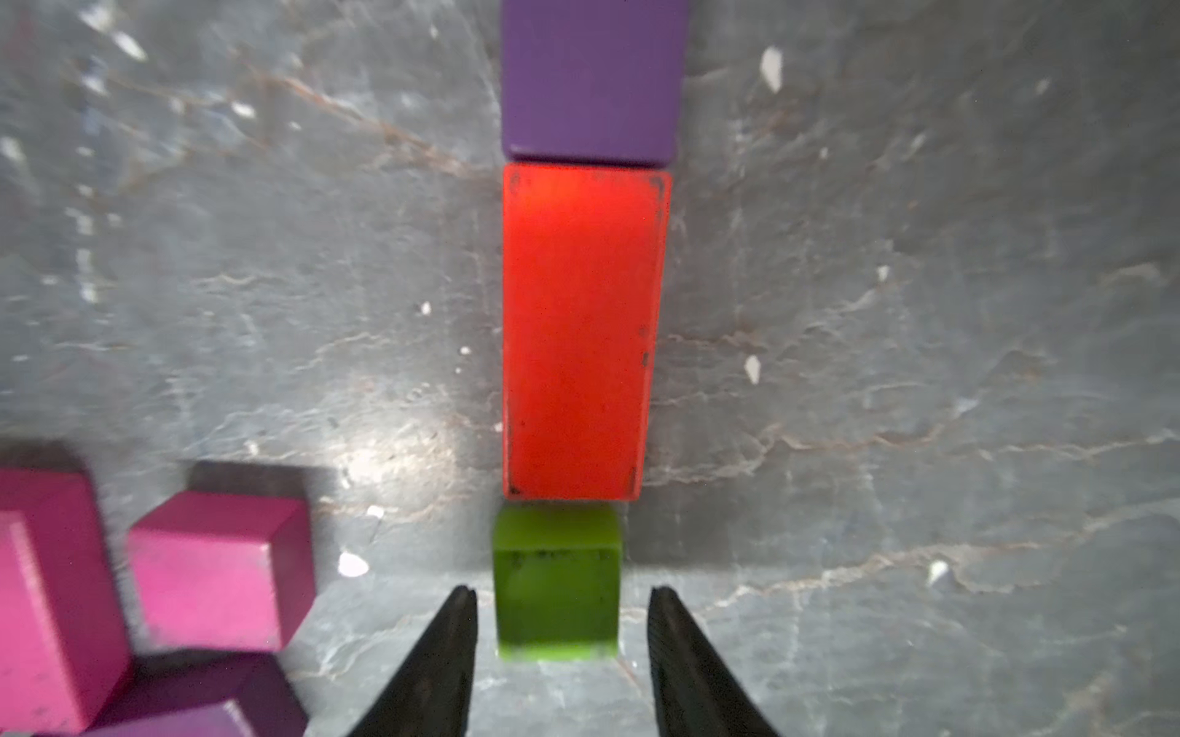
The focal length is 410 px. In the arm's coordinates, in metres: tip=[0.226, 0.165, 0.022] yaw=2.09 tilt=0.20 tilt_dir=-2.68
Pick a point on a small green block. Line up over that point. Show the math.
Small green block: pixel (556, 580)
Going straight down, the gripper lands at: (571, 604)
Gap right in the image ≈ -0.004 m
Gap up in the image ≈ 0.008 m
Image right, in the arm's axes = (cos(yaw), sin(yaw)) = (cos(2.09), sin(2.09)) = (-0.496, 0.868)
Image up, in the arm's axes = (-sin(yaw), cos(yaw)) = (-0.868, -0.496)
Move = gap right * image right + gap up * image up = -0.004 * (-0.496, 0.868) + 0.008 * (-0.868, -0.496) = (-0.005, -0.007) m
Goal = tip + move = (0.226, 0.165) + (-0.005, -0.007) = (0.221, 0.158) m
Distance to move = sqrt((-0.005)^2 + (-0.007)^2) = 0.009 m
Already lined up (within 0.02 m)? 0.009 < 0.02, so yes
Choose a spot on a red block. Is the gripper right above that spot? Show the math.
Red block: pixel (582, 331)
Going straight down, the gripper lands at: (571, 604)
Gap right in the image ≈ 0.001 m
Gap up in the image ≈ 0.059 m
Image right, in the arm's axes = (cos(yaw), sin(yaw)) = (cos(2.09), sin(2.09)) = (-0.496, 0.868)
Image up, in the arm's axes = (-sin(yaw), cos(yaw)) = (-0.868, -0.496)
Move = gap right * image right + gap up * image up = 0.001 * (-0.496, 0.868) + 0.059 * (-0.868, -0.496) = (-0.052, -0.028) m
Goal = tip + move = (0.226, 0.165) + (-0.052, -0.028) = (0.174, 0.137) m
Distance to move = sqrt((-0.052)^2 + (-0.028)^2) = 0.059 m
Lined up (within 0.02 m)? 0.059 >= 0.02, so no
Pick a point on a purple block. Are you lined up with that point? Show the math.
Purple block: pixel (590, 83)
Going straight down, the gripper lands at: (571, 604)
Gap right in the image ≈ 0.003 m
Gap up in the image ≈ 0.097 m
Image right, in the arm's axes = (cos(yaw), sin(yaw)) = (cos(2.09), sin(2.09)) = (-0.496, 0.868)
Image up, in the arm's axes = (-sin(yaw), cos(yaw)) = (-0.868, -0.496)
Move = gap right * image right + gap up * image up = 0.003 * (-0.496, 0.868) + 0.097 * (-0.868, -0.496) = (-0.086, -0.046) m
Goal = tip + move = (0.226, 0.165) + (-0.086, -0.046) = (0.140, 0.119) m
Distance to move = sqrt((-0.086)^2 + (-0.046)^2) = 0.098 m
Lined up (within 0.02 m)? 0.098 >= 0.02, so no
